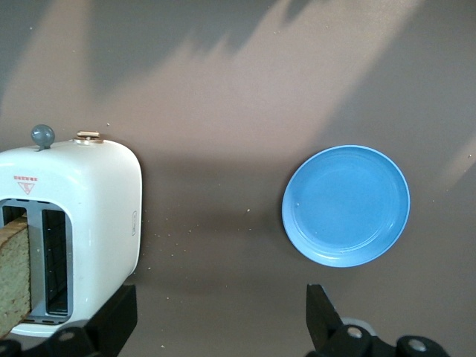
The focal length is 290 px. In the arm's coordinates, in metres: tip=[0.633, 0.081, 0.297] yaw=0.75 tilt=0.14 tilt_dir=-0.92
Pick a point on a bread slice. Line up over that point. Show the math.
Bread slice: pixel (15, 303)
Going straight down, the gripper lands at: (236, 176)
Offset right in the image ≈ -0.233 m
Offset up in the image ≈ -0.095 m
Image right, in the arm's axes = (cos(yaw), sin(yaw)) = (cos(0.75), sin(0.75)) = (0.732, 0.682)
Image up, in the arm's axes = (-sin(yaw), cos(yaw)) = (-0.682, 0.732)
Move = offset right * image right + offset up * image up = -0.233 * (0.732, 0.682) + (-0.095) * (-0.682, 0.732) = (-0.106, -0.228) m
Goal = tip + move = (0.633, 0.081) + (-0.106, -0.228) = (0.527, -0.147) m
Distance to move = sqrt((-0.106)^2 + (-0.228)^2) = 0.251 m
Lined up before moving (within 0.02 m)? 0.251 >= 0.02, so no
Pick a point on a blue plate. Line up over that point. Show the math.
Blue plate: pixel (346, 201)
Going straight down, the gripper lands at: (236, 176)
Offset right in the image ≈ 0.176 m
Offset up in the image ≈ -0.041 m
Image right, in the arm's axes = (cos(yaw), sin(yaw)) = (cos(0.75), sin(0.75)) = (0.732, 0.682)
Image up, in the arm's axes = (-sin(yaw), cos(yaw)) = (-0.682, 0.732)
Move = offset right * image right + offset up * image up = 0.176 * (0.732, 0.682) + (-0.041) * (-0.682, 0.732) = (0.157, 0.090) m
Goal = tip + move = (0.633, 0.081) + (0.157, 0.090) = (0.790, 0.171) m
Distance to move = sqrt(0.157^2 + 0.090^2) = 0.181 m
Lined up before moving (within 0.02 m)? 0.181 >= 0.02, so no
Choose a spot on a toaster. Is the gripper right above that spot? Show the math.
Toaster: pixel (76, 187)
Going straight down, the gripper lands at: (236, 176)
Offset right in the image ≈ -0.163 m
Offset up in the image ≈ 0.026 m (as if seen from straight overhead; perspective puts the point's pixel below the landing spot)
Image right, in the arm's axes = (cos(yaw), sin(yaw)) = (cos(0.75), sin(0.75)) = (0.732, 0.682)
Image up, in the arm's axes = (-sin(yaw), cos(yaw)) = (-0.682, 0.732)
Move = offset right * image right + offset up * image up = -0.163 * (0.732, 0.682) + 0.026 * (-0.682, 0.732) = (-0.137, -0.092) m
Goal = tip + move = (0.633, 0.081) + (-0.137, -0.092) = (0.496, -0.011) m
Distance to move = sqrt((-0.137)^2 + (-0.092)^2) = 0.165 m
Lined up (within 0.02 m)? 0.165 >= 0.02, so no
